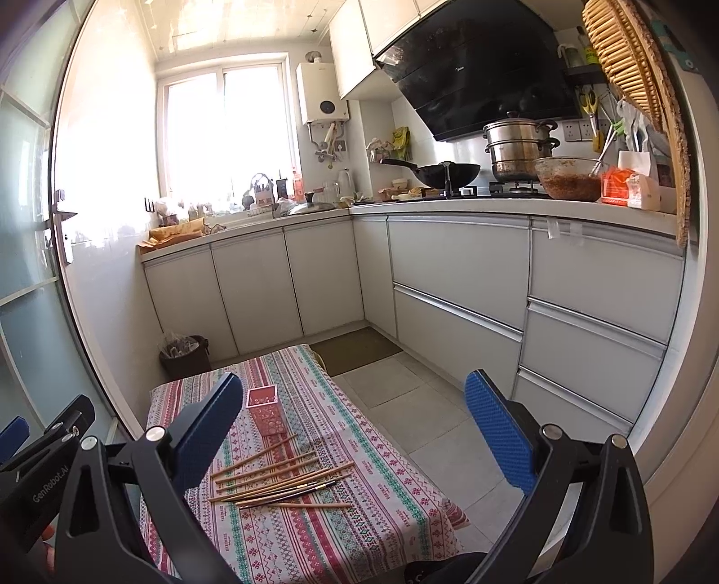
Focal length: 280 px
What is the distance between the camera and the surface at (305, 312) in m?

1.54 metres

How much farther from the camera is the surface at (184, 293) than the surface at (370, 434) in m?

0.67 metres

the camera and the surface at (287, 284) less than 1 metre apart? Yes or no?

no

